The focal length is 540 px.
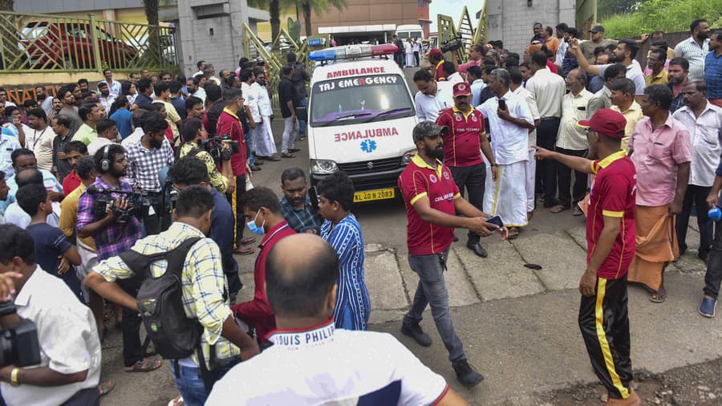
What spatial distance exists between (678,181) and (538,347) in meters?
2.11

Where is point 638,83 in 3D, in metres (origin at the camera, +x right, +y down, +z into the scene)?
(3.86, -1.67, 7.48)

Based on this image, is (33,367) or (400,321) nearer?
(33,367)

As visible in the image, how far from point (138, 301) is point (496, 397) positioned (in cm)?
277

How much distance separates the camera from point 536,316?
204 inches

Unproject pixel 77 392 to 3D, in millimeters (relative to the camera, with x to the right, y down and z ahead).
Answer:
(-1385, 927, 2623)

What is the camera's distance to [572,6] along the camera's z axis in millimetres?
15320

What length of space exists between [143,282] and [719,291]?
5.12 meters

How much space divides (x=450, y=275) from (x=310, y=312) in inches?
186

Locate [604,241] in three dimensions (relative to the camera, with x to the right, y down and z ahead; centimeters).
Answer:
(158, 25, 349)

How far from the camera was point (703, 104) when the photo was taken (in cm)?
559

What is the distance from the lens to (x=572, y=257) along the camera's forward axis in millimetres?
6395

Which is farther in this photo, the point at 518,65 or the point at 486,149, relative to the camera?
the point at 518,65

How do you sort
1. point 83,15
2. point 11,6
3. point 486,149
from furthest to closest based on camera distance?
point 83,15
point 11,6
point 486,149

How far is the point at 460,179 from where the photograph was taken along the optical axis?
654 cm

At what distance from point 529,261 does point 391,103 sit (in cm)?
342

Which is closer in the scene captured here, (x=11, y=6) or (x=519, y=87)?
(x=519, y=87)

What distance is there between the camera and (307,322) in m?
1.66

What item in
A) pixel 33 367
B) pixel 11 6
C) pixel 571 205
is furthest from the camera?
pixel 11 6

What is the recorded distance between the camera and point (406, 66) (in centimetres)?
2823

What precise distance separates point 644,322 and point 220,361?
3969 millimetres

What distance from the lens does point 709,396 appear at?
4004 mm

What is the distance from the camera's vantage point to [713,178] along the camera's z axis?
5.62 meters
